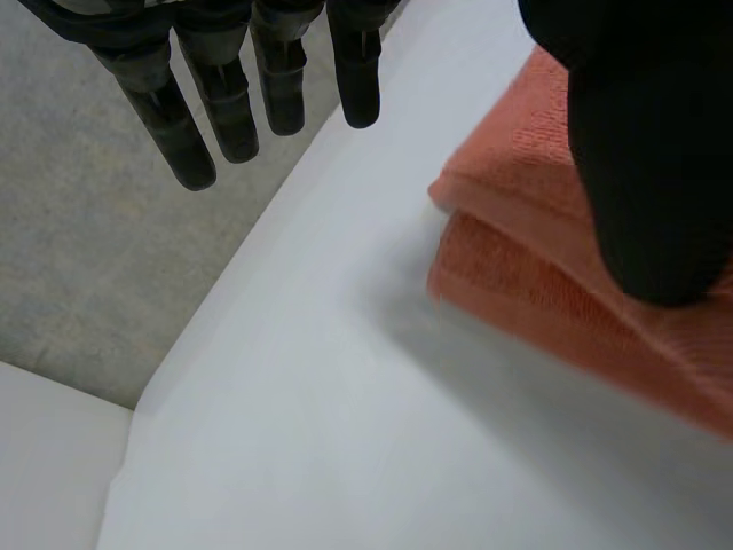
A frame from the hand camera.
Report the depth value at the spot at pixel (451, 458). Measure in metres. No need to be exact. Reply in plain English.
Its depth is about 0.16 metres.

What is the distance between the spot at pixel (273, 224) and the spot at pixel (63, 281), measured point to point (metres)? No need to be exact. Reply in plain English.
Around 0.29 metres, point to point.

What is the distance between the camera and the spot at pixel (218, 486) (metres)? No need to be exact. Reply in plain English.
0.29 metres or so.

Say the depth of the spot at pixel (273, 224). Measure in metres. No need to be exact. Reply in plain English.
Around 0.55 metres.

